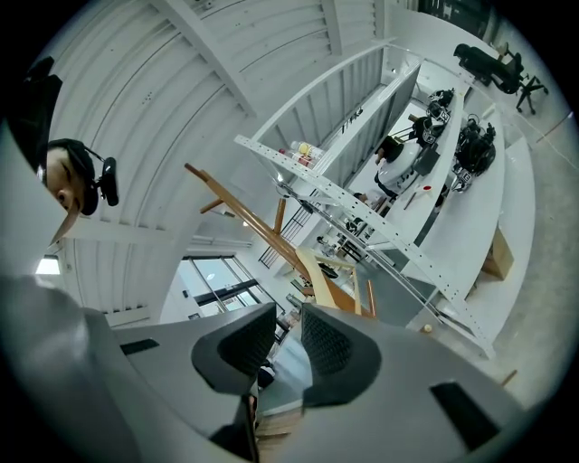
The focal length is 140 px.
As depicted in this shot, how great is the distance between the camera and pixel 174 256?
156.2 cm

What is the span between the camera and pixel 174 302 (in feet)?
7.427

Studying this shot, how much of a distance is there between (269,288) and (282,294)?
704mm

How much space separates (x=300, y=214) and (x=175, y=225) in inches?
202.77

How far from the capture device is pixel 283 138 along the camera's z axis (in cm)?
79.2

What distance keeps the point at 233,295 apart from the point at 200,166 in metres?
4.293

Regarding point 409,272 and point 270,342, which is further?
point 409,272

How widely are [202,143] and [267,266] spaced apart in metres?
5.760

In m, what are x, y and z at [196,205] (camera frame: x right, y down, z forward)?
(-1.198, -0.352, 1.545)

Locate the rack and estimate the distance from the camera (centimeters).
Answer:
(245, 212), 32.9 centimeters

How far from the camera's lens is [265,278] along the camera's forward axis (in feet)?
20.294

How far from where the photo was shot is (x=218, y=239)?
4.841 meters

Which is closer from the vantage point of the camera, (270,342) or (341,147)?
(270,342)

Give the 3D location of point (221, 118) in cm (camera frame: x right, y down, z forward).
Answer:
(-75.3, -126.5, 114.2)

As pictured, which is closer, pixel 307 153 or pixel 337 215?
pixel 307 153

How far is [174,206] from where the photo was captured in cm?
136.6

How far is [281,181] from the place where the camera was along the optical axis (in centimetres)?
113.5

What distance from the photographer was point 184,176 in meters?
1.268
